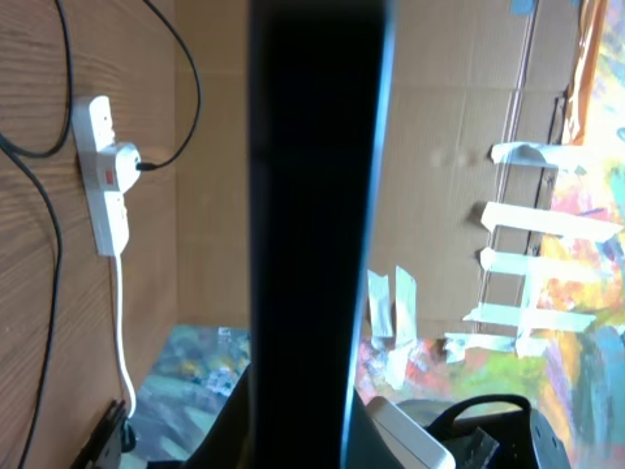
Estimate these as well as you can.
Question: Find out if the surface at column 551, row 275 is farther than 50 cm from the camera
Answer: yep

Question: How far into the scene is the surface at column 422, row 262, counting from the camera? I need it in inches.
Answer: 41.3

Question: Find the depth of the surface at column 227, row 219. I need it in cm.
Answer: 98.5

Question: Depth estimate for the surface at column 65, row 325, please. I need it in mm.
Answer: 465

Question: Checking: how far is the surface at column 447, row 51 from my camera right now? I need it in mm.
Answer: 924

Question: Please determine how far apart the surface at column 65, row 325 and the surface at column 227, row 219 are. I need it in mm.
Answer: 545

